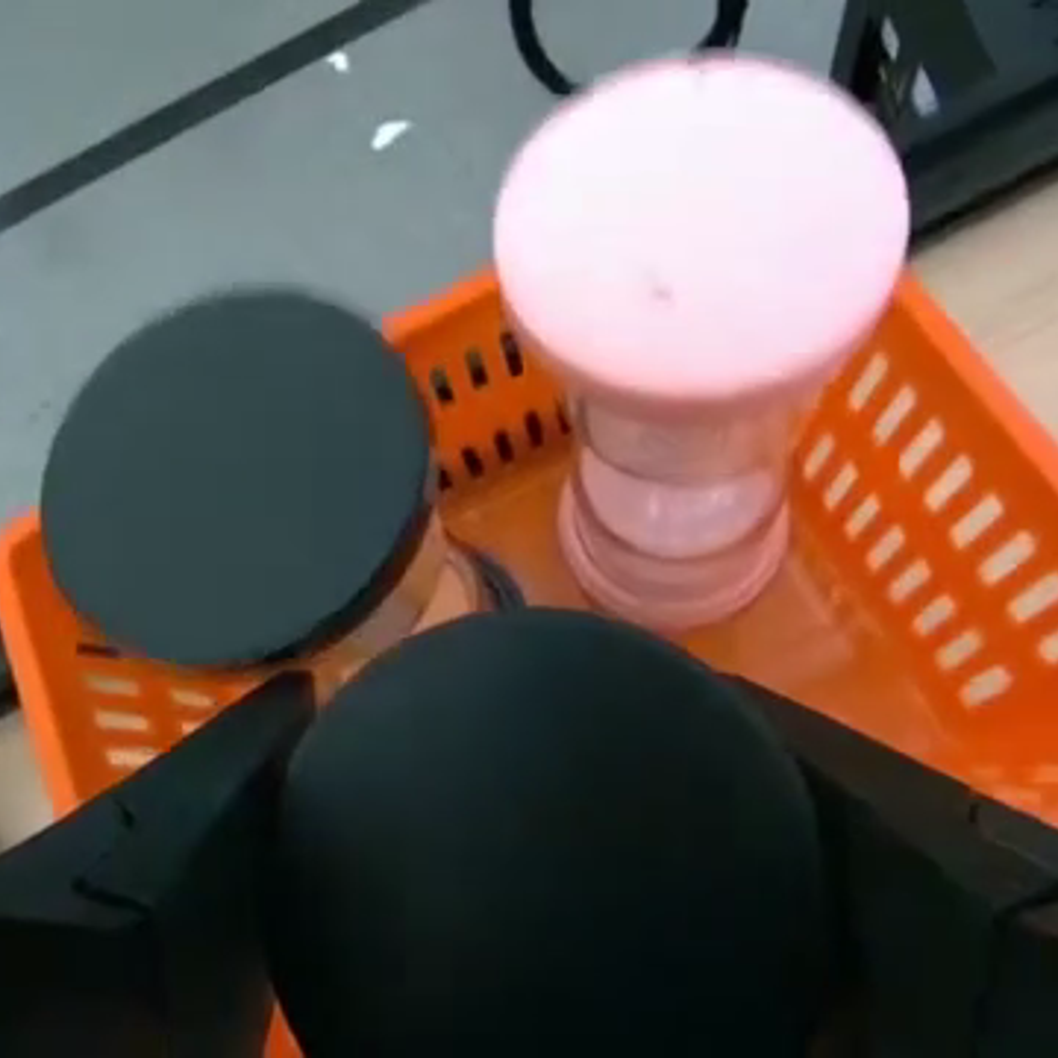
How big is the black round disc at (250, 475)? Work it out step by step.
Physical size ≈ 4.4 cm
Edge pixels: (221, 674), (279, 285)
Size in pixels = √((279 − 221)² + (674 − 285)²) = 393 px
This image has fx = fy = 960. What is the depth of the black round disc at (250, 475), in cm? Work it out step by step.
Distance from the camera = focal length × physical size ÷ size in pixels = 960 × 4.4 ÷ 393 = 10.7 cm
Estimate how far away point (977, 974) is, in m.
0.061
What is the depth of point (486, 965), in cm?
6.9
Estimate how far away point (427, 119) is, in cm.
134.3
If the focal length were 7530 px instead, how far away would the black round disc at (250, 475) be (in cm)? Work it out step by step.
Distance from the camera = focal length × physical size ÷ size in pixels = 7530 × 4.4 ÷ 393 = 84.3 cm
